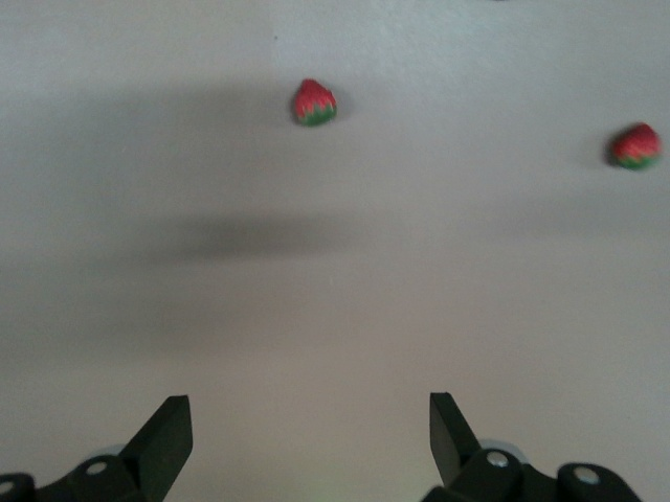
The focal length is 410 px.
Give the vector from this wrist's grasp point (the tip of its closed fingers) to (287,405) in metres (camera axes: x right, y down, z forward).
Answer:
(-0.046, 0.112, 0.291)

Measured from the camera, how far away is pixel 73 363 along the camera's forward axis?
1.406 feet

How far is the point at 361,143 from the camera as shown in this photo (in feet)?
1.127

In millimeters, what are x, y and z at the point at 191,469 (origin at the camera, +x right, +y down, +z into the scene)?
(-176, 261, 483)

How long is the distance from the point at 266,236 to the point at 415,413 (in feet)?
0.877

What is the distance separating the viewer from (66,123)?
0.333 meters

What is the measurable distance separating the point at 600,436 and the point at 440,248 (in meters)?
0.333

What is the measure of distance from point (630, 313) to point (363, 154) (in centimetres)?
32.4

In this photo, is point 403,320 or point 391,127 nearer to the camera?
point 391,127

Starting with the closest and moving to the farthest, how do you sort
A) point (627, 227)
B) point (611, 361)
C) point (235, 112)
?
point (235, 112) → point (627, 227) → point (611, 361)

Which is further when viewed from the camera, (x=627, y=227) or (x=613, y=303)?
(x=613, y=303)

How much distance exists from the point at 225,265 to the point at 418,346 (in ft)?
0.705

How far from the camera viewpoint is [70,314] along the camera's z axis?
405mm

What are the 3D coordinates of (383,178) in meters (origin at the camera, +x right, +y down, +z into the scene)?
(0.040, -0.065, 0.356)

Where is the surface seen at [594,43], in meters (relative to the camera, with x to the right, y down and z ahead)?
(0.200, -0.163, 0.313)

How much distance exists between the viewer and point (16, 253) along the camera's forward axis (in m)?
0.378

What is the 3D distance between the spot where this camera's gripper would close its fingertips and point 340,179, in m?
0.229

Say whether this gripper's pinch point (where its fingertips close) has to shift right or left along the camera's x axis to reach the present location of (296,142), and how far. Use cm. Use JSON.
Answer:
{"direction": "left", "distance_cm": 2.4}

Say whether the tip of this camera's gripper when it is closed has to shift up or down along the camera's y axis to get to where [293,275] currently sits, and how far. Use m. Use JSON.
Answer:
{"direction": "up", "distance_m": 0.038}

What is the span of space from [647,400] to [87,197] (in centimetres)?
62.9

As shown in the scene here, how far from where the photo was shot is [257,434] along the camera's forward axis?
0.470 m

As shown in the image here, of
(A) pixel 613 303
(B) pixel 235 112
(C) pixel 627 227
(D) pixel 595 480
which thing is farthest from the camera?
(A) pixel 613 303

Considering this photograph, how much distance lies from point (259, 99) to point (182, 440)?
26.7 cm

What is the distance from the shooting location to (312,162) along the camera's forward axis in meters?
0.350

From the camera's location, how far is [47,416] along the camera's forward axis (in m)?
0.454

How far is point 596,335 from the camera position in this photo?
42.5 cm
